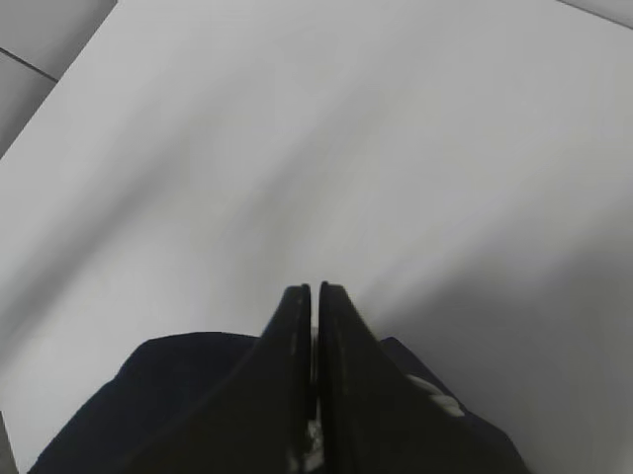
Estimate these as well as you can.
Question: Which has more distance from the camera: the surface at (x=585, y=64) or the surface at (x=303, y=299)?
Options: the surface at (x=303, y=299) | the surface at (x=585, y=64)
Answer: the surface at (x=585, y=64)

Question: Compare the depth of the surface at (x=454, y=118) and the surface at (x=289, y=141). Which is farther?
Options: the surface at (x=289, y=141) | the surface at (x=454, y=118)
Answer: the surface at (x=289, y=141)

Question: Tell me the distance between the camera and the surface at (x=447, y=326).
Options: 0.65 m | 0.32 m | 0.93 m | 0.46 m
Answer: 0.32 m

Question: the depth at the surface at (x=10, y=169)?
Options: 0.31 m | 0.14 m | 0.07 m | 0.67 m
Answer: 0.67 m

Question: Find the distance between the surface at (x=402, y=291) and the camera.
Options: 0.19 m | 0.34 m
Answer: 0.34 m

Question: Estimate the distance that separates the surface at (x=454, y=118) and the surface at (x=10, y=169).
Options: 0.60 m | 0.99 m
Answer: 0.60 m

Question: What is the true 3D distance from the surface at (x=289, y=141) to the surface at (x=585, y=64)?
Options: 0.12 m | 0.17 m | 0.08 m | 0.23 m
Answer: 0.23 m

